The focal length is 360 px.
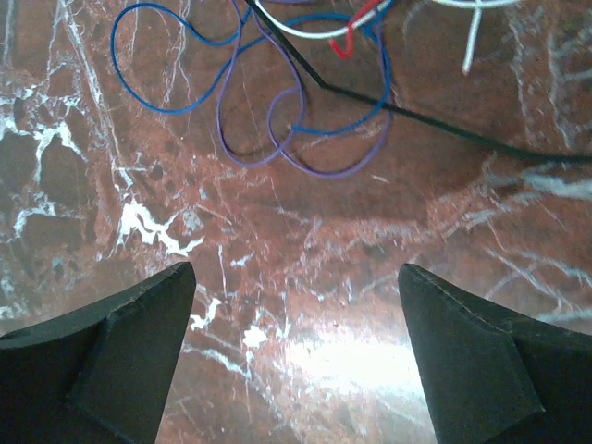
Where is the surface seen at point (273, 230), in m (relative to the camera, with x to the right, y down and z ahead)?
(-0.016, 0.004, 0.228)

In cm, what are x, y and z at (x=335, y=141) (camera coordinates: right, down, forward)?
(2.0, -4.5, 19.6)

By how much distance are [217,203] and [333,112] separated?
9.9 centimetres

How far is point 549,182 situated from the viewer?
0.157 metres

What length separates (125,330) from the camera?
9.0 cm

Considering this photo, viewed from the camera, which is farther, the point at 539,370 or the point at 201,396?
the point at 201,396

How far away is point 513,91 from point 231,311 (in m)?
0.212

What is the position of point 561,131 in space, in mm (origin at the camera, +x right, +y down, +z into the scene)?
(111, -39, 151)

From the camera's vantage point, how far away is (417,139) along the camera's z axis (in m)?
0.177

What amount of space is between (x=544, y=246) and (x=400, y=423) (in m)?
0.133

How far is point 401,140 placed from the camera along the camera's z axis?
0.181m

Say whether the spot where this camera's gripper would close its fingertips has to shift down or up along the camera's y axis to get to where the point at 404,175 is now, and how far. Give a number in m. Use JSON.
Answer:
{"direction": "up", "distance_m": 0.043}

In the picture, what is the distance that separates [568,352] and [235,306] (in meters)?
0.223

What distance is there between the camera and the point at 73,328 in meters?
0.077

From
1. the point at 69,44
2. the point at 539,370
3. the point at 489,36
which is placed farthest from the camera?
the point at 69,44

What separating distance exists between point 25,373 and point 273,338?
7.88 inches

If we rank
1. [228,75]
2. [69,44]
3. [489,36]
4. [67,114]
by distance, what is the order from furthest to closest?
[67,114], [69,44], [228,75], [489,36]

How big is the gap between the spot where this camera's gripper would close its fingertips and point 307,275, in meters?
0.077

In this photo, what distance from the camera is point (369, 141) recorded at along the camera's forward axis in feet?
0.617

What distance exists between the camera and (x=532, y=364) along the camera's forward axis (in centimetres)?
6.4

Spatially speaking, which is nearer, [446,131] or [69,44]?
[446,131]

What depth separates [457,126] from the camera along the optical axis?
0.168 m

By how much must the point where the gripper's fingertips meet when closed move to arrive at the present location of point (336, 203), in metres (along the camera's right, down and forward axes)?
(0.027, -0.030, 0.055)

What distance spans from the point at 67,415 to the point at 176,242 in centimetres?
20.8

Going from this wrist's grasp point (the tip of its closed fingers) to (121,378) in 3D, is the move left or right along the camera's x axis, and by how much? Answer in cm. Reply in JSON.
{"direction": "left", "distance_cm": 3.8}

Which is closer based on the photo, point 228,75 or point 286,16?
point 286,16

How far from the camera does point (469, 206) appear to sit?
0.174 metres
